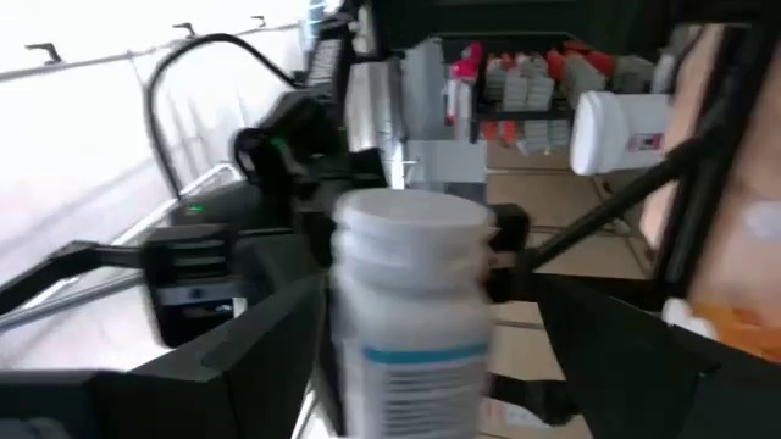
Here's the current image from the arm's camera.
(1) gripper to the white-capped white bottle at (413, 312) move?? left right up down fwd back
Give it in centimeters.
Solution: Left 0.5 centimeters, then down 0.2 centimeters, then back 0.8 centimeters.
